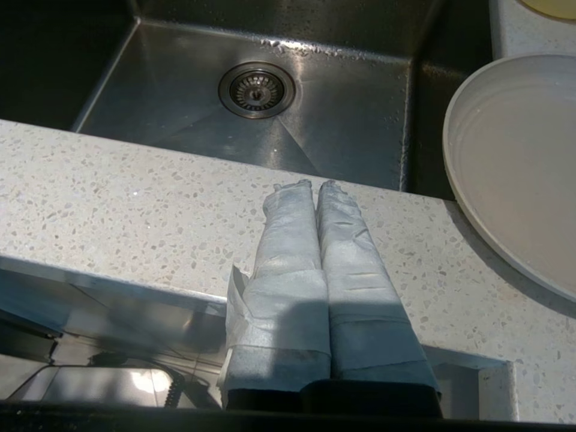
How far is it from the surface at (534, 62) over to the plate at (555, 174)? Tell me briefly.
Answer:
About 89 millimeters apart.
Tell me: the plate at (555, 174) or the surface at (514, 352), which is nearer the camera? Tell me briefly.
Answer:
The surface at (514, 352) is in front.
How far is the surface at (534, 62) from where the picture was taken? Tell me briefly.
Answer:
About 294 millimeters from the camera.
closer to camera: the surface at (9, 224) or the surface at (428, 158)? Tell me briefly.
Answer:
The surface at (9, 224) is closer to the camera.
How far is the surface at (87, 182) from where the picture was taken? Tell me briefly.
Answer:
It's roughly 261 millimeters from the lens.
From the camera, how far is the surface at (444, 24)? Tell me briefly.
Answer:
The surface at (444, 24) sits about 520 millimeters away.
